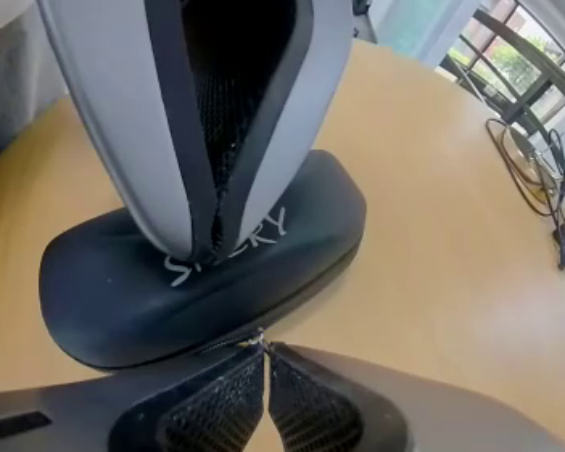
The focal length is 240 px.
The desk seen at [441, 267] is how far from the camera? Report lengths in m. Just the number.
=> 0.174
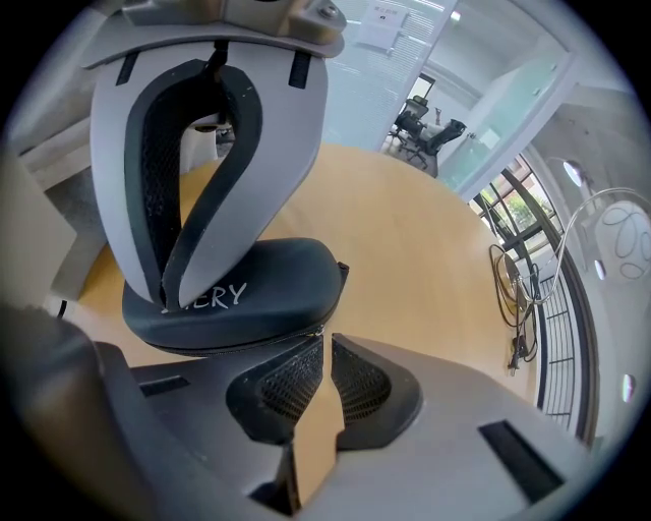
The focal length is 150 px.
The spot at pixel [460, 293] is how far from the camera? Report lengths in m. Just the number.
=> 0.179
